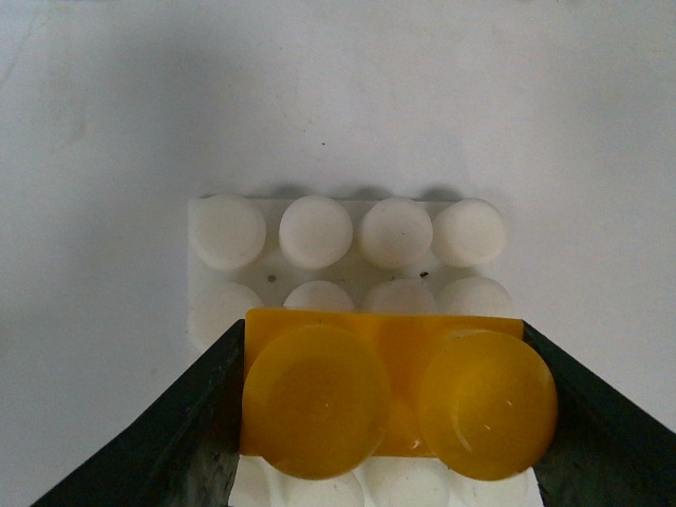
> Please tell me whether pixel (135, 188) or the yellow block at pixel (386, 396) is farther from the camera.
Of the pair pixel (135, 188) and the yellow block at pixel (386, 396), the one farther out is pixel (135, 188).
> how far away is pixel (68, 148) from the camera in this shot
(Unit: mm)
The distance between the lens and pixel (68, 148) is 162 mm.
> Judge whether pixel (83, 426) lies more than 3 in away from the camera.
yes
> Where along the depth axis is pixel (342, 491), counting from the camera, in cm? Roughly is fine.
Relative to the camera, pixel (342, 491) sits at a depth of 14 cm.
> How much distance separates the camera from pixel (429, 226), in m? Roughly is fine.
From the viewpoint of this photo, pixel (429, 226) is 0.16 m away.
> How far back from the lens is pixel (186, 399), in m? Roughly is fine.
Relative to the camera, pixel (186, 399) sits at a depth of 0.07 m.
